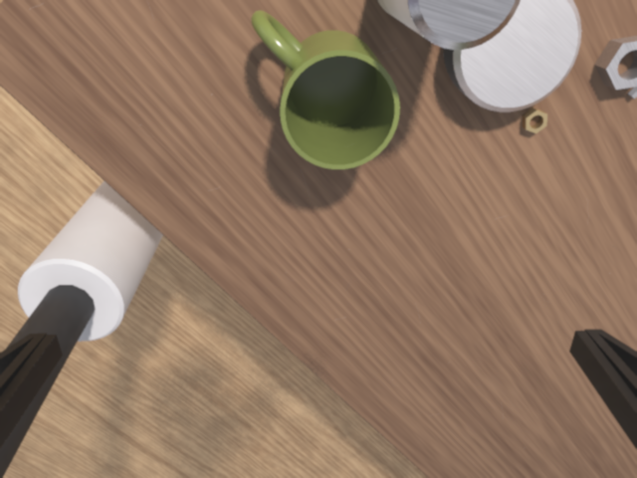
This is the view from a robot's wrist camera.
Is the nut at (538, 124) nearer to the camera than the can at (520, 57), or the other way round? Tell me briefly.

The can is nearer the lens.

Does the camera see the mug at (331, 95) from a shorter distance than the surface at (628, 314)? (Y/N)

Y

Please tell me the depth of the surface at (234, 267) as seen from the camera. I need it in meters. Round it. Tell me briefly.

It's 0.45 metres away.

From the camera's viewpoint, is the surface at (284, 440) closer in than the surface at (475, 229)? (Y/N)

N

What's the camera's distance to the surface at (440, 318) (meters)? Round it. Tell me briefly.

I'd say 0.49 metres.

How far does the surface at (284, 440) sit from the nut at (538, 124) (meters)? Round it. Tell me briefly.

That's roughly 1.30 metres.

